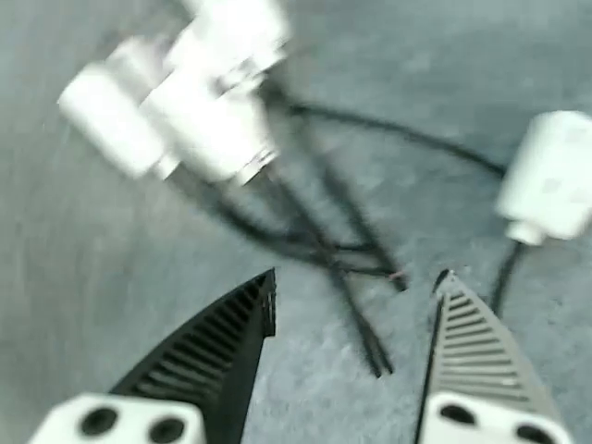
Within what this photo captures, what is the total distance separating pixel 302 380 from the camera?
0.776ft

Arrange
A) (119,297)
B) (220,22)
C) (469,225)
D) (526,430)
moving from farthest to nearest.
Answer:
1. (119,297)
2. (469,225)
3. (220,22)
4. (526,430)

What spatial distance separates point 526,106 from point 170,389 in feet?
0.60

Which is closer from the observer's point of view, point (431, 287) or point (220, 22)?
point (220, 22)

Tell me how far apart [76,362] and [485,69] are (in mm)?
272

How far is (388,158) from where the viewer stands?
19.8cm

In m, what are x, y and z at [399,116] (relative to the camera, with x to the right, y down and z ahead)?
(0.048, -0.049, 0.192)

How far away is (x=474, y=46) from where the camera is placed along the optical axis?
0.593ft

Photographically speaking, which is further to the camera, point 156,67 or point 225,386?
point 156,67

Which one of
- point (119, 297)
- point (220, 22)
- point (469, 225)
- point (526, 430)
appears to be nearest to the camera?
point (526, 430)

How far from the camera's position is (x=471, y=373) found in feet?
0.28

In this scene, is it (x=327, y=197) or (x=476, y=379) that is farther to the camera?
(x=327, y=197)

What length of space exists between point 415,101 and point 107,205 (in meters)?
0.16

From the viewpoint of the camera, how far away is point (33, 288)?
9.57 inches

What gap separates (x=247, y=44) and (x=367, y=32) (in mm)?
53

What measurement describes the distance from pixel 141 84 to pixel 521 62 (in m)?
0.17

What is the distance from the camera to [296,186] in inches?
8.17

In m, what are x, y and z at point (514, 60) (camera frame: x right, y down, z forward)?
(0.094, -0.070, 0.180)

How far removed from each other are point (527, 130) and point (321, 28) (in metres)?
0.10

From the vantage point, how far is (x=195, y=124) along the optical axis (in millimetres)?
173

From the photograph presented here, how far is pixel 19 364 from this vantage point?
0.26 meters

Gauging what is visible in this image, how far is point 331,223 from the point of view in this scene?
0.689 feet

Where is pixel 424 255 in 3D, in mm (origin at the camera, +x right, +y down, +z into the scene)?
(64, 16, 209)
